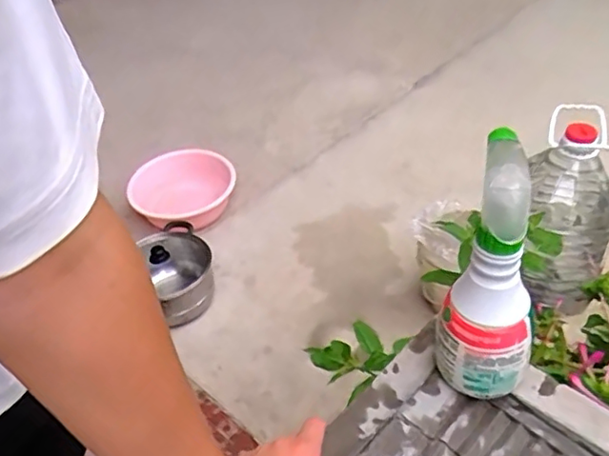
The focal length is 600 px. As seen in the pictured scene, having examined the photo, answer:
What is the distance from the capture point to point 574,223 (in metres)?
1.421

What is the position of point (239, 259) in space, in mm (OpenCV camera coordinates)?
(-204, 99, 1909)

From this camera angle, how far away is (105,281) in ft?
0.961

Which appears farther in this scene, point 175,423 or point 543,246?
point 543,246

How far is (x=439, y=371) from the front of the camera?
528 mm

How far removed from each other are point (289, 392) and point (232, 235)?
25.08 inches

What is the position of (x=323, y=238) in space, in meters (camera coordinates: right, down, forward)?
(0.064, 0.035, 2.020)

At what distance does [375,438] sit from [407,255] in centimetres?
135.2

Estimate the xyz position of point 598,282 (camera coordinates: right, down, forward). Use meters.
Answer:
(0.491, 0.091, 0.998)

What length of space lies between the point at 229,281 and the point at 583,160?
3.424 ft

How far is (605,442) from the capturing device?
479 millimetres

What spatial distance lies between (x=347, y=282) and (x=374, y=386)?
1.372 metres

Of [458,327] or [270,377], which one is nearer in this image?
[458,327]

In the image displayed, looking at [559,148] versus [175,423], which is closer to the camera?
[175,423]

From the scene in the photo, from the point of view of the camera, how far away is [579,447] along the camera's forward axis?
19.27 inches

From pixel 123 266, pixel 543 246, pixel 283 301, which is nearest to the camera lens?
pixel 123 266

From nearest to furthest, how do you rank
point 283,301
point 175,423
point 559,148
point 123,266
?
point 123,266 → point 175,423 → point 559,148 → point 283,301

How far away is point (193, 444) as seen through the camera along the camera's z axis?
14.23 inches

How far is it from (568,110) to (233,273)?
104.7 cm

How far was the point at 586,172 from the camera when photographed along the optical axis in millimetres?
1519

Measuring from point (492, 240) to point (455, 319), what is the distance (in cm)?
8.7

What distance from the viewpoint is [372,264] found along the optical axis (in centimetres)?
187.8

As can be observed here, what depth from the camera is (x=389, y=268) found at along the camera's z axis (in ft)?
6.036
